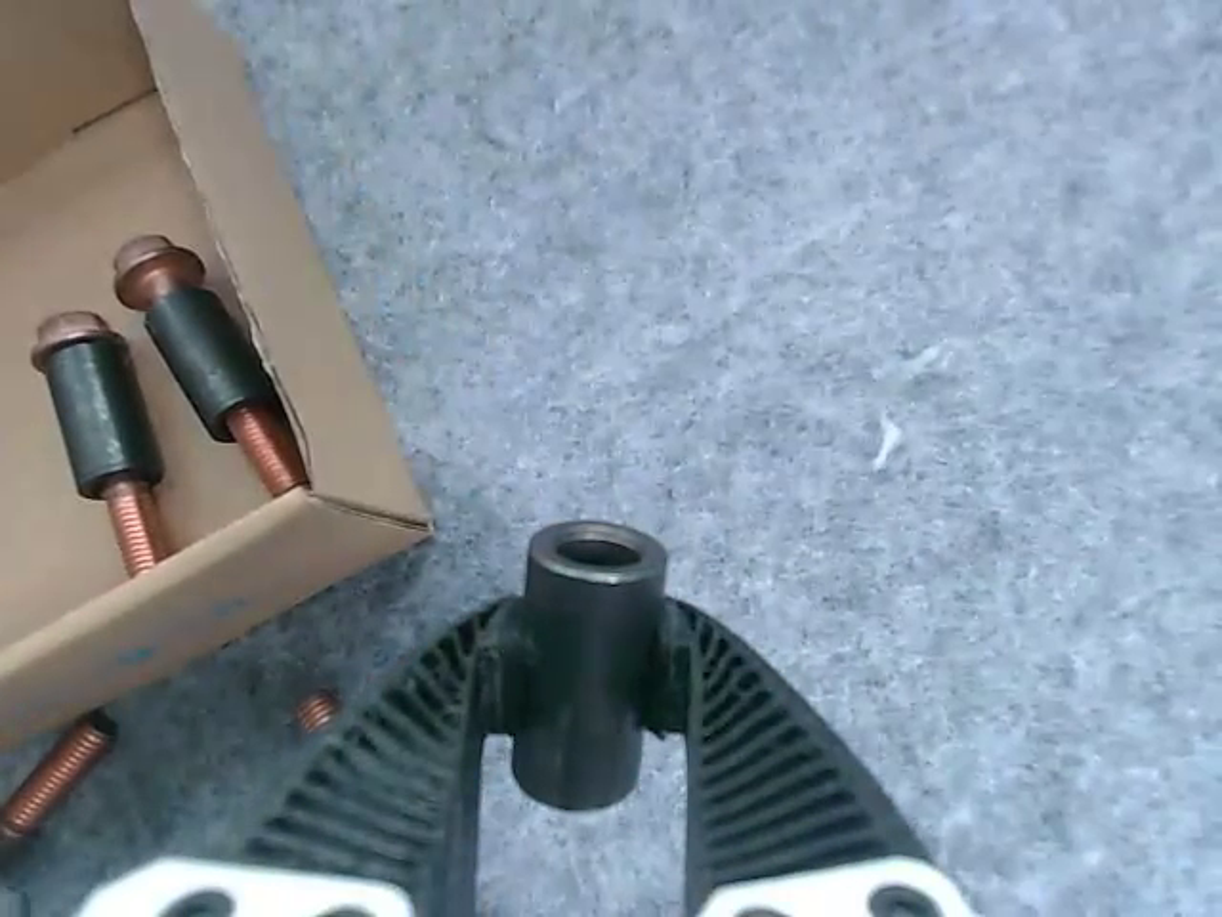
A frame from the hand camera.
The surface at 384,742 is 10 centimeters above the table.
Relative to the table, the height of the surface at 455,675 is 8 centimeters.
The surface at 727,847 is 10 centimeters above the table.
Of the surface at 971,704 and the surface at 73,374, the surface at 73,374 is higher.
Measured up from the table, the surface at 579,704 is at 7 centimeters.
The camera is 19 centimeters above the table.
